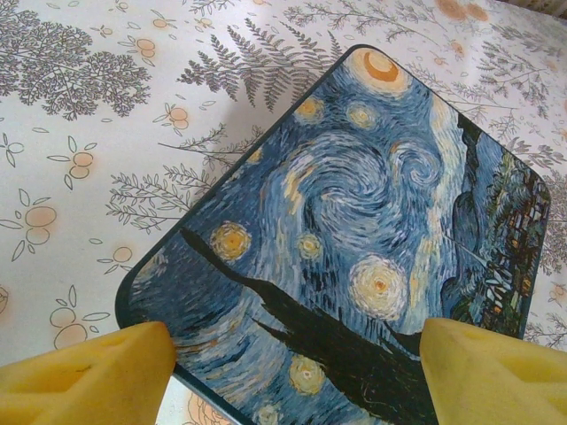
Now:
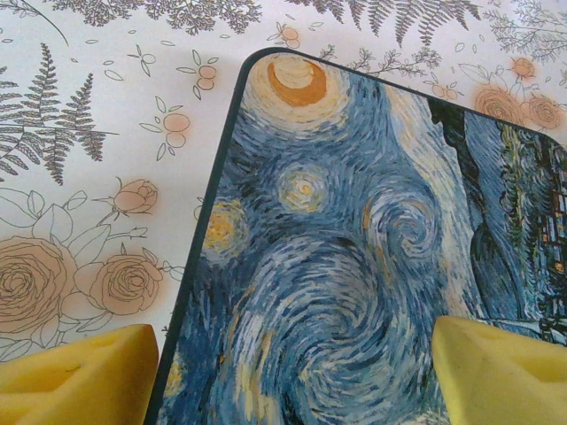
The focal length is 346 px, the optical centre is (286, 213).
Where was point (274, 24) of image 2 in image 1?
[162, 105]
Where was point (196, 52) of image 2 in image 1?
[72, 138]
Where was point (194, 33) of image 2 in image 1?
[72, 118]
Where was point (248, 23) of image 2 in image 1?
[134, 105]
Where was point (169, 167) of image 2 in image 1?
[26, 267]
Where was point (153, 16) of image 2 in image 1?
[27, 102]
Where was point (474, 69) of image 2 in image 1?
hidden
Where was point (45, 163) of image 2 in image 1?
out of view
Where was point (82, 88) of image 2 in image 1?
out of view
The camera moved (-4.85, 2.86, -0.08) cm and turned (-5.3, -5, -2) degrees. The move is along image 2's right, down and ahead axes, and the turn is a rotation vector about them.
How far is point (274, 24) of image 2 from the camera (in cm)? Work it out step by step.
In image 1: (162, 105)
Lens distortion: small
With the camera's turn undone = (162, 105) rotated by (5.3, 5, 2) degrees = (196, 68)
Disparity in x = 196 - 274 = -78 px
Pixels from centre = 196 - 286 = -90 px
Depth = (focal length * move right - pixels from centre * move ahead) / disparity = (346 * (-4.85) - (-90) * (-0.08)) / (-78) = (-1678.1 - 7.2) / (-78) = -1685.3 / (-78) = 21.6 cm
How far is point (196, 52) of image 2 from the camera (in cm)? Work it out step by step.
In image 1: (72, 138)
Lens distortion: small
With the camera's turn undone = (72, 138) rotated by (5.3, 5, 2) degrees = (110, 101)
Disparity in x = 110 - 196 = -86 px
Pixels from centre = 110 - 286 = -176 px
Depth = (focal length * move right - pixels from centre * move ahead) / disparity = (346 * (-4.85) - (-176) * (-0.08)) / (-86) = (-1678.1 - 14.08) / (-86) = -1692.18 / (-86) = 19.7 cm
